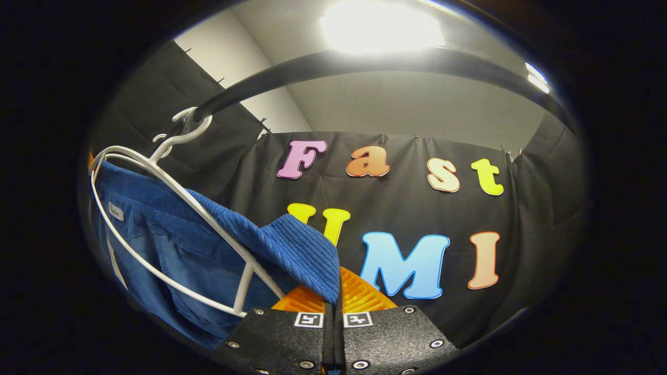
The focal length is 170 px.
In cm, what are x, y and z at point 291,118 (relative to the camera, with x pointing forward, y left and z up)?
(235.1, 69.4, 131.6)

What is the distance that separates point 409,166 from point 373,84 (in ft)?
5.394

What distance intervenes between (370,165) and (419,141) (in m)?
0.381

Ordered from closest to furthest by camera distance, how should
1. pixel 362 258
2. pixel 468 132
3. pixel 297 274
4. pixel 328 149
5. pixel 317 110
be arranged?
pixel 297 274, pixel 362 258, pixel 328 149, pixel 468 132, pixel 317 110

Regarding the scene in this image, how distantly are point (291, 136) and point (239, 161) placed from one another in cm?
43.6

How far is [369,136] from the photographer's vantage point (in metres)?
1.008

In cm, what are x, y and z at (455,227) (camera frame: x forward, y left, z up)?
(53.0, -49.0, -16.5)

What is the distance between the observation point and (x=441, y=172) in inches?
28.56

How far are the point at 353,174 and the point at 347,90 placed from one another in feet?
5.868

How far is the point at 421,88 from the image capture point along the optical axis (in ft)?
4.746

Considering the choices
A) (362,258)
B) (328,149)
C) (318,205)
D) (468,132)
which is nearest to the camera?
(362,258)

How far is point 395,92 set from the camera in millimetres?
1666

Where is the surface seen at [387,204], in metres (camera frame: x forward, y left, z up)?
(0.694, -0.231, -0.064)

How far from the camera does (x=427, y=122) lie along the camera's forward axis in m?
1.909

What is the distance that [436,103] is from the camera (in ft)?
5.049

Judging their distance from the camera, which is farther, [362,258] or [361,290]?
[362,258]

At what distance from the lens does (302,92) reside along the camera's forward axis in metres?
2.097

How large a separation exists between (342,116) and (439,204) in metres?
2.257

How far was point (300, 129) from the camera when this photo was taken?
102.61 inches

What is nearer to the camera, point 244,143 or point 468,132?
point 244,143

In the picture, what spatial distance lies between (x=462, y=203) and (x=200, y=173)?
157.1 cm

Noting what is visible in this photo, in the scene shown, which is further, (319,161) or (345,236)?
(319,161)

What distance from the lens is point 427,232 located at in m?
0.560
